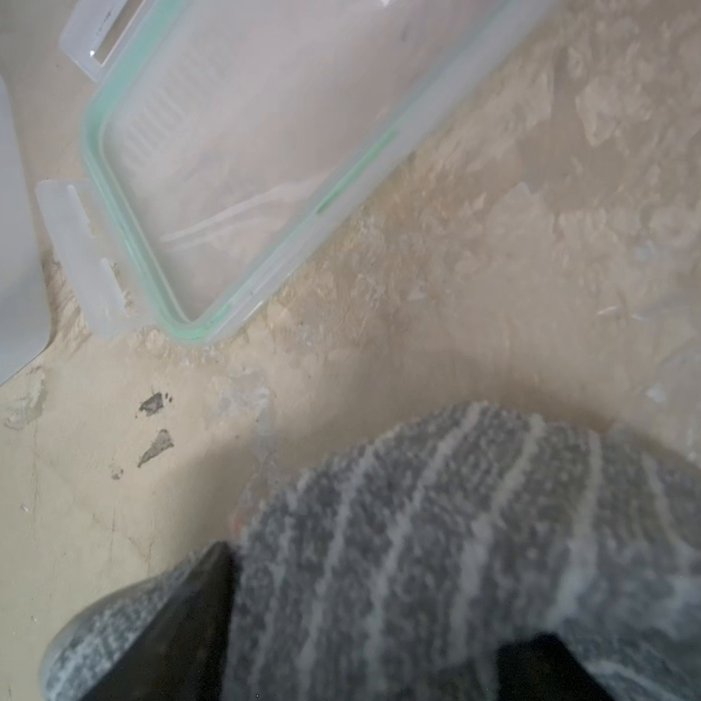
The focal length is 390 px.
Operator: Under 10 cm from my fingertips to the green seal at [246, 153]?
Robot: no
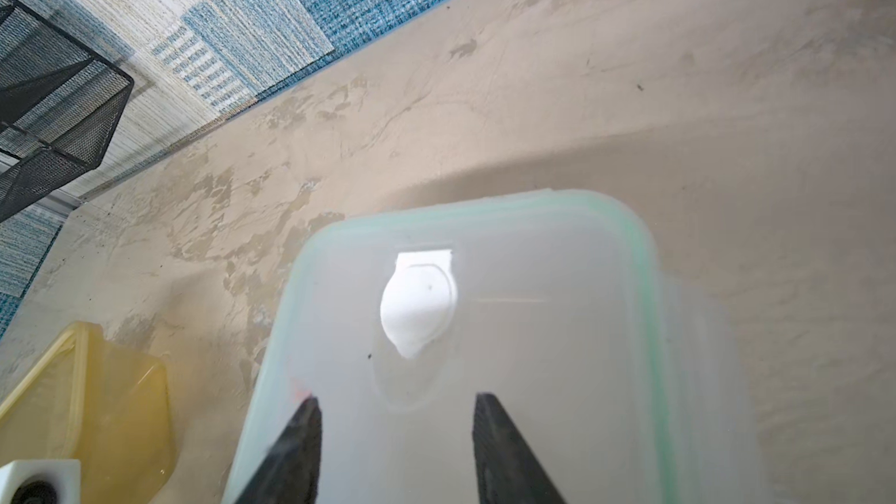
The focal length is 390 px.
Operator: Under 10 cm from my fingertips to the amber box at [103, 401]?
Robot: no
